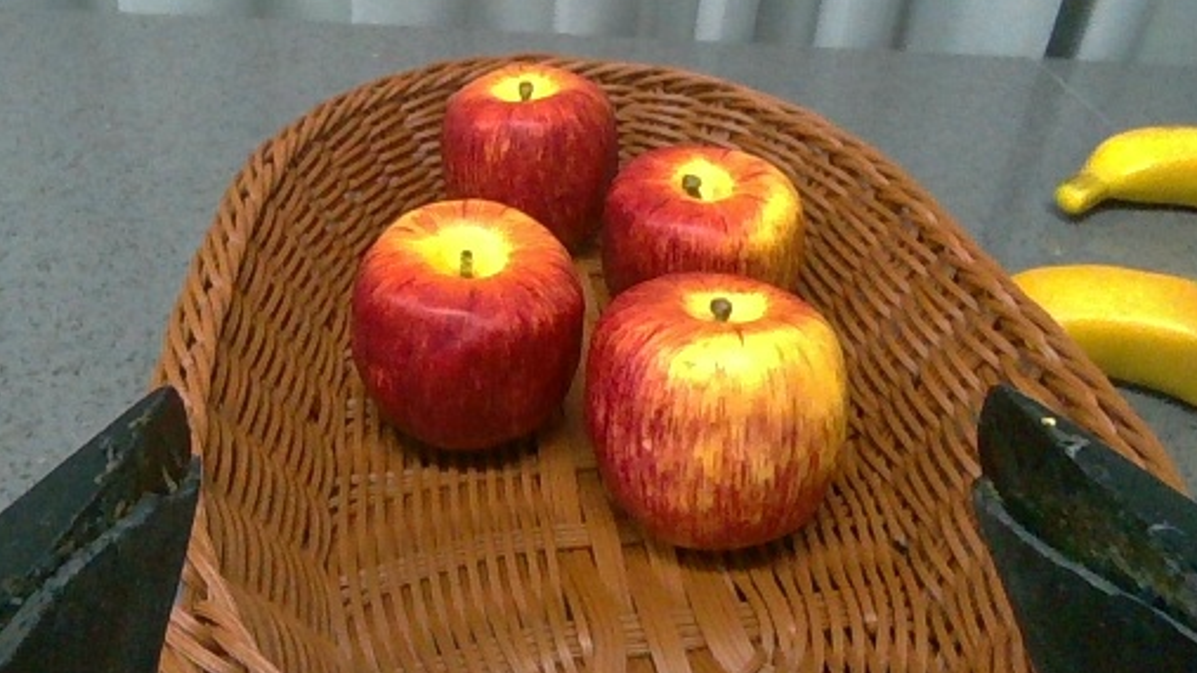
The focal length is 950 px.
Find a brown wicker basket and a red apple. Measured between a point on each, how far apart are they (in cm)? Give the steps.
Brown wicker basket: at (386, 596), depth ≈ 24.1 cm
Red apple: at (685, 206), depth ≈ 30.5 cm
Gap in the image plane ≈ 13.5 cm
Depth gap = 30.5 - 24.1 = 6.4 cm
Straight-line distance = √(gap in the image plane² + depth gap²) = √(13.5² + 6.4²) = 14.9 cm
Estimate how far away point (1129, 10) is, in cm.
63.6
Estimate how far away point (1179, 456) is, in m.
0.314
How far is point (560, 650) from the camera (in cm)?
23.0
